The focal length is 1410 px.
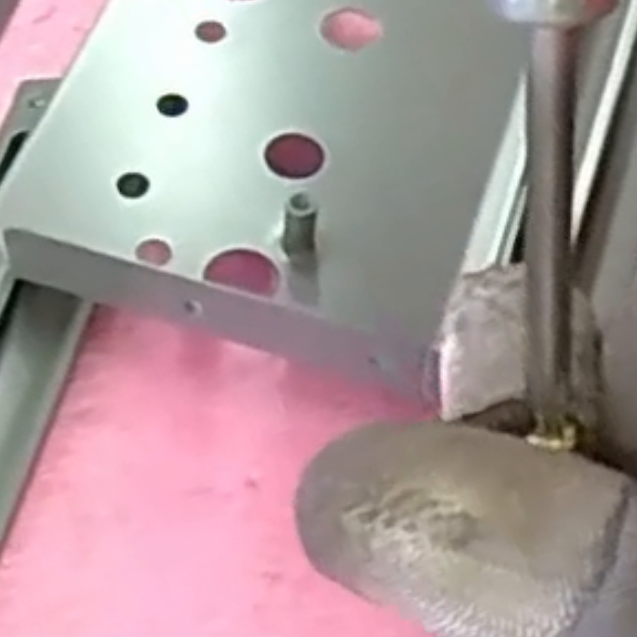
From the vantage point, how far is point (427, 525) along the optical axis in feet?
0.484

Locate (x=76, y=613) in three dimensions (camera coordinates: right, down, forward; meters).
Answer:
(-0.039, 0.047, 0.222)

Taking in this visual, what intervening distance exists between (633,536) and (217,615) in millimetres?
92

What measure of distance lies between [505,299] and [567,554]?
0.105ft

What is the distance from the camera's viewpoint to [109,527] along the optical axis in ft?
0.761

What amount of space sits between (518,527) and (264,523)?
0.284 feet

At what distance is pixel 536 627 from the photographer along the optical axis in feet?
0.482

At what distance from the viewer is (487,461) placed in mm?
153

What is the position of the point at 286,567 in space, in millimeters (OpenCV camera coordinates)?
(-5, 40, 225)

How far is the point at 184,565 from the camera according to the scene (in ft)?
0.745

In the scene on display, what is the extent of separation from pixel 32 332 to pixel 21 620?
0.053 meters

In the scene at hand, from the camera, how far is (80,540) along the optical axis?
231 mm

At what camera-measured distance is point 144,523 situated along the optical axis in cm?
23.2

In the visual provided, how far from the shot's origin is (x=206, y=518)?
0.762ft

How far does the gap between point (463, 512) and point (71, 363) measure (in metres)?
0.118

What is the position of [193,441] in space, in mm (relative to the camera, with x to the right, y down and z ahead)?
(-22, 21, 242)

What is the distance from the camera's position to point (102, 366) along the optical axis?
251 millimetres
